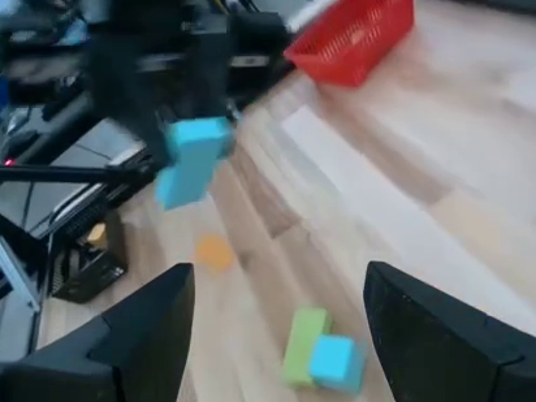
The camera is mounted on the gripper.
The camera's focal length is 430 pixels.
To move the cyan cube at 336,363 onto the spot of the orange block at 215,254 by the shortest path, which way does it go in the image, right or left?

left

After mirroring the image left-to-right, would the orange block at 215,254 sit to the right or left of the cyan cube at 336,363?

right

If the cyan cube at 336,363 were put where the orange block at 215,254 is and the orange block at 215,254 where the cyan cube at 336,363 is, would the orange block at 215,254 be moving away from the camera?

no

